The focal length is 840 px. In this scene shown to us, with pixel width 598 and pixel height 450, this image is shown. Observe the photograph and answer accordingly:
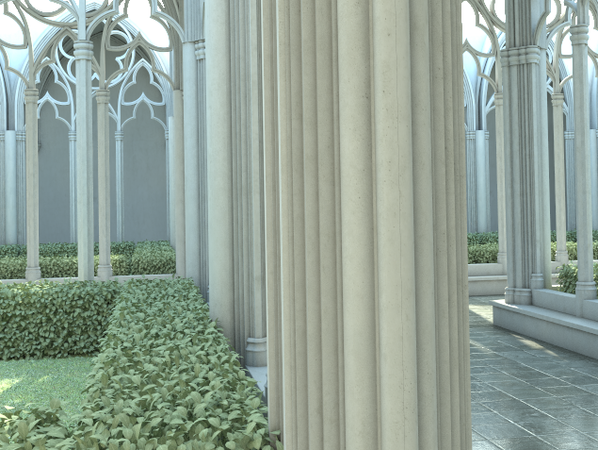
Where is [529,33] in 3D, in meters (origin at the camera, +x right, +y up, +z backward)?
(3.34, 2.76, -11.90)

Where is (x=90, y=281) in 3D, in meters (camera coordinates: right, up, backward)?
(-2.75, -0.74, -11.13)

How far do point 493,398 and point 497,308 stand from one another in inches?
186

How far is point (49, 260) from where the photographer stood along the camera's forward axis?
626 inches

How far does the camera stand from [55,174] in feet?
90.8

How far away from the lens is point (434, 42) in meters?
2.99

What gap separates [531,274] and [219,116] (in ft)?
22.3

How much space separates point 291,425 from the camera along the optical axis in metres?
3.02

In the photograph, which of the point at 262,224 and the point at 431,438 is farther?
the point at 262,224

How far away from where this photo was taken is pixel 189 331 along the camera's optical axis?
618cm

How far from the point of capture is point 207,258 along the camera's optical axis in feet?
36.6

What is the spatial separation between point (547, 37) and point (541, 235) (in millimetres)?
2922

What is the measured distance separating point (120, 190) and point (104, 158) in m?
8.48

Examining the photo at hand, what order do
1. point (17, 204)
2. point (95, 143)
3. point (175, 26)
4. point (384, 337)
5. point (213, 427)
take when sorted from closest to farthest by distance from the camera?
point (384, 337) → point (213, 427) → point (175, 26) → point (17, 204) → point (95, 143)

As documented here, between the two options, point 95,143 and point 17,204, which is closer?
point 17,204

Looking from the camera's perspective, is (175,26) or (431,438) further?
(175,26)

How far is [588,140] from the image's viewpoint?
415 inches

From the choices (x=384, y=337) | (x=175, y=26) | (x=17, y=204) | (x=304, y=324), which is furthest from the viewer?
(x=17, y=204)

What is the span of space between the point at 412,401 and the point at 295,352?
46 centimetres

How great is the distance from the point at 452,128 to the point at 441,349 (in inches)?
31.5

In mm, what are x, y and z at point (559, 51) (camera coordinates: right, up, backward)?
(5459, 3624, -17234)

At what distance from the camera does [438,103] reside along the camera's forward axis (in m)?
3.00

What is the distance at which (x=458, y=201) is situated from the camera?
309 cm
